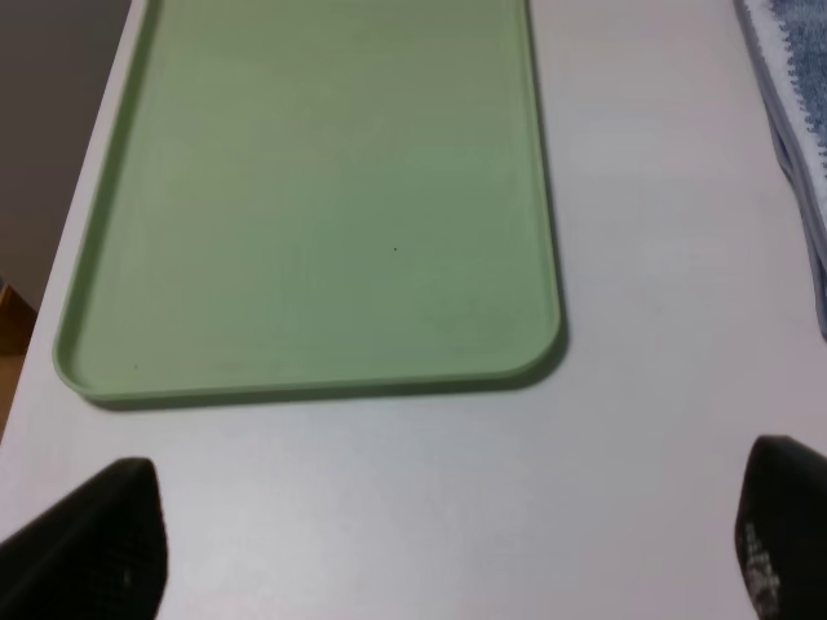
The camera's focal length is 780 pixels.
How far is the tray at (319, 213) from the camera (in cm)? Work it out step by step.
True size ≈ 26.4 cm
Edges: (93, 202), (545, 202)
Size in pixels = 545 − 93 = 452 px
Depth = focal length × true size / size in pixels = 780 × 26.4 / 452 = 45.6 cm
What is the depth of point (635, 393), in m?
0.375
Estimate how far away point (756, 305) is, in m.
0.392
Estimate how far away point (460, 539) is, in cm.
34.8
